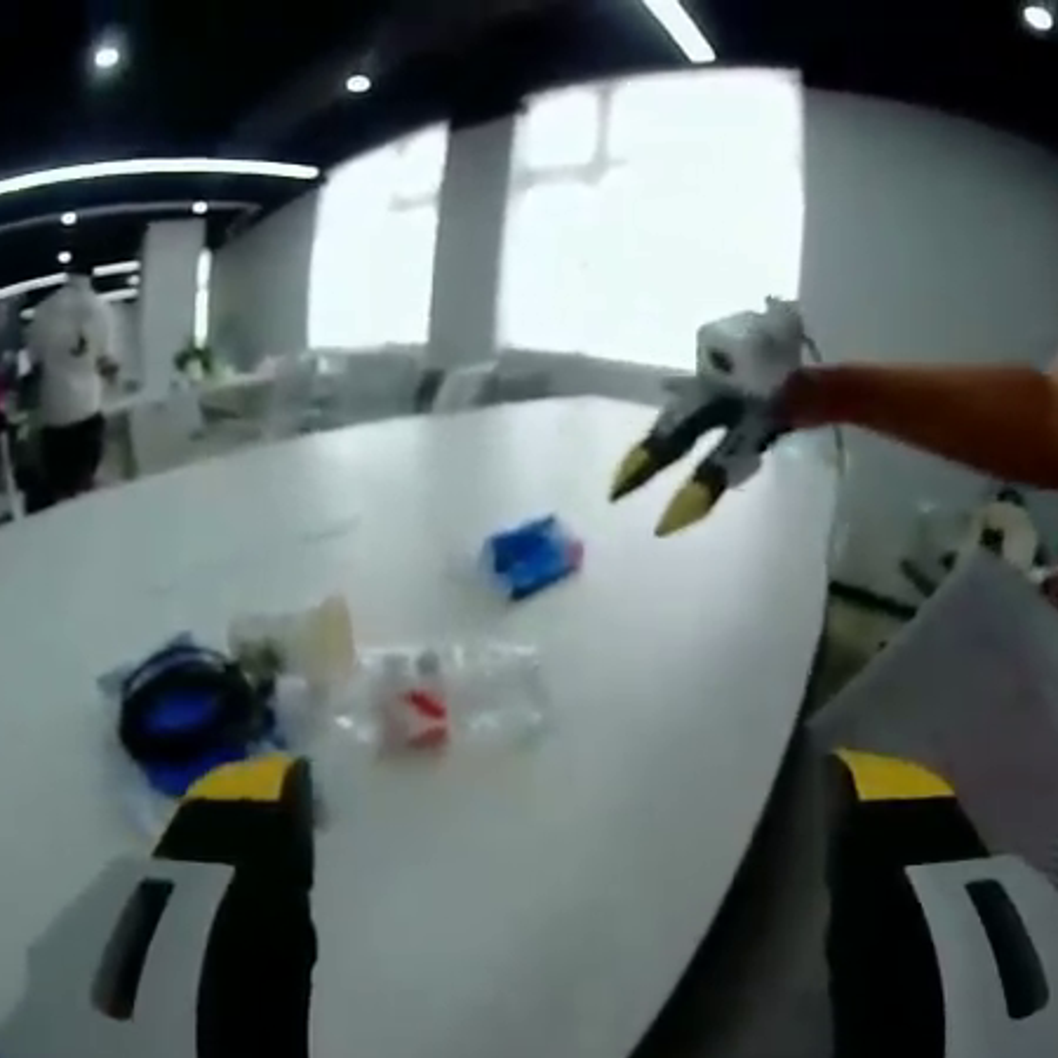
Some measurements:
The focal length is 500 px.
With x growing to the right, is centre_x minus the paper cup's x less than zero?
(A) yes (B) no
(B) no

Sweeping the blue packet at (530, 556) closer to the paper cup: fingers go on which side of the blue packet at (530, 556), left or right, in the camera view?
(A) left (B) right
(B) right

